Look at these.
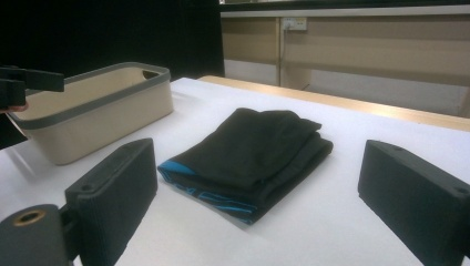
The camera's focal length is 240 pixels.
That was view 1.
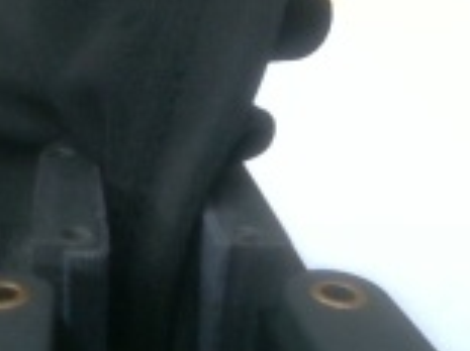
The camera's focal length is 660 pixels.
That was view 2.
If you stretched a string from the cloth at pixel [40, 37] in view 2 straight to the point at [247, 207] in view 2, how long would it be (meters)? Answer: I'd say 0.037 meters.
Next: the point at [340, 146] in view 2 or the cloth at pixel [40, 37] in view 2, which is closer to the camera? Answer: The cloth at pixel [40, 37] in view 2.
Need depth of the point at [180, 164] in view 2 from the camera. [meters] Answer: Roughly 0.081 meters.
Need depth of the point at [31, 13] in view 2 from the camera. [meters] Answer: About 0.089 meters from the camera.
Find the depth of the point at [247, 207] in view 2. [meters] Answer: The camera is 0.083 meters from the point at [247, 207] in view 2.
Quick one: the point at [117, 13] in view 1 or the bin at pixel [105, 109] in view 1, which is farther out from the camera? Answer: The point at [117, 13] in view 1.
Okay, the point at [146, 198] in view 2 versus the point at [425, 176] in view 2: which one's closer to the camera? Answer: That's the point at [146, 198] in view 2.
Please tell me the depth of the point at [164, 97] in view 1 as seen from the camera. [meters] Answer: Roughly 0.497 meters from the viewpoint.
